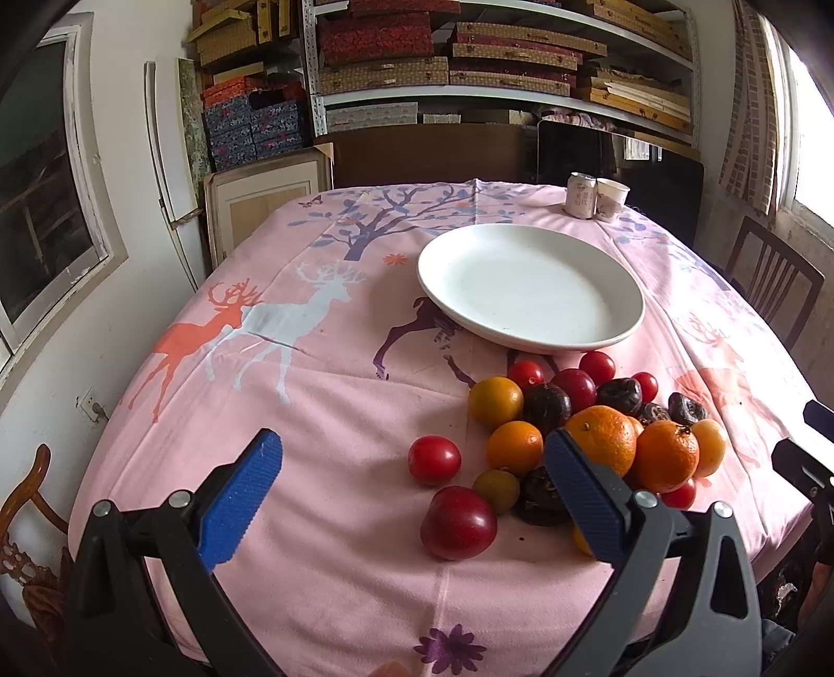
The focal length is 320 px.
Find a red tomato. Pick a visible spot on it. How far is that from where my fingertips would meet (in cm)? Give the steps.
Where the fingertips would meet: at (412, 426), depth ≈ 13.1 cm
Red tomato: at (433, 459), depth ≈ 17.9 cm
Forward = object depth - fingertip depth = 17.9 - 13.1 = 4.8 cm
Right of the fingertips ≈ 1.3 cm
Down from the fingertips ≈ 3.3 cm
Distance = √(forward² + right² + down²) = √(4.8² + 1.3² + 3.3²) = 6.0 cm
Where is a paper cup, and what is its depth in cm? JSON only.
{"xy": [610, 199], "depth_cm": 51.4}
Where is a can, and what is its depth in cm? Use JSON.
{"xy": [579, 194], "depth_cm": 53.5}
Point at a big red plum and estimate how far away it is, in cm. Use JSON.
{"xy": [457, 522], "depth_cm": 13.5}
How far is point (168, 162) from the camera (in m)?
0.938
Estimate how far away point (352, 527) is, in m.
0.164
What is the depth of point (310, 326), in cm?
32.1
